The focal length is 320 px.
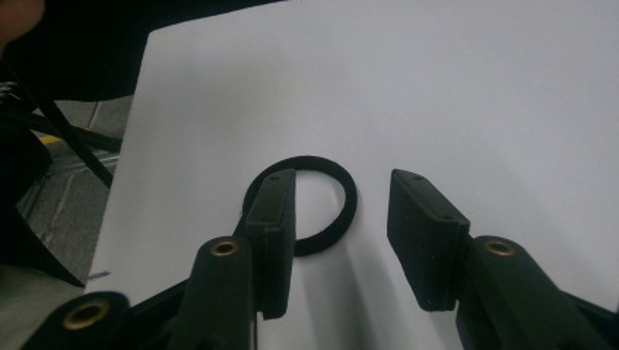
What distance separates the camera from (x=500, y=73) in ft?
0.585

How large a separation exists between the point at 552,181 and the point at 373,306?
93mm

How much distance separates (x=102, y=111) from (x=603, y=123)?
166.2 cm

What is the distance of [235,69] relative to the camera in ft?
0.678

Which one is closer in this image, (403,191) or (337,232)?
(403,191)

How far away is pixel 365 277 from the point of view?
0.114 metres

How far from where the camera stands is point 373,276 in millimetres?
114

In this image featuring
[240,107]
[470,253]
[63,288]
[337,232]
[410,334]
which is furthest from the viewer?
[63,288]

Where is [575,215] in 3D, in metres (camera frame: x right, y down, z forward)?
(0.103, 0.016, 0.121)

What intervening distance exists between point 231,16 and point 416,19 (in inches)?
5.65

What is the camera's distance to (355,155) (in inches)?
5.94

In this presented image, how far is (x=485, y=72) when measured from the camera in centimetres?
18.1

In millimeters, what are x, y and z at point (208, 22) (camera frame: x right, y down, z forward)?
(-80, -121, 251)

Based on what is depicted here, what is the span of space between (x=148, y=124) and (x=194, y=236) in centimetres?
8.6

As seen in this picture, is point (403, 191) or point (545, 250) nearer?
point (403, 191)

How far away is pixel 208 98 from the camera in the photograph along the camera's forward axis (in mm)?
189

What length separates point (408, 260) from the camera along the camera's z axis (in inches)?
3.13

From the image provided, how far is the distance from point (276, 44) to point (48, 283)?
0.245 m

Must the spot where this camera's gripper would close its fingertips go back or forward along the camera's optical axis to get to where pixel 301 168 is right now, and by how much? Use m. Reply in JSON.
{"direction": "forward", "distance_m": 0.035}

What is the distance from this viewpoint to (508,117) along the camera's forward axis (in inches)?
6.18

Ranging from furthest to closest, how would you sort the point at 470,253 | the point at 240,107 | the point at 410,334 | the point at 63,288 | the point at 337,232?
the point at 63,288
the point at 240,107
the point at 337,232
the point at 410,334
the point at 470,253

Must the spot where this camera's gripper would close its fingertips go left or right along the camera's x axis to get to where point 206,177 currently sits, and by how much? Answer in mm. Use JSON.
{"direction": "left", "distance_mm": 58}

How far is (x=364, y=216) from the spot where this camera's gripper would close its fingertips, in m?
0.024

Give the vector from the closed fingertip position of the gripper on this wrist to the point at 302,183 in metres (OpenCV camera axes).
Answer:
(-0.012, -0.003, 0.031)

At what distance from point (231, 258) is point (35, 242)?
281 mm

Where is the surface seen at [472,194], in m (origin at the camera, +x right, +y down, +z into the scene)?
(0.068, 0.008, 0.131)

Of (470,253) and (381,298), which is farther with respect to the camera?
(381,298)
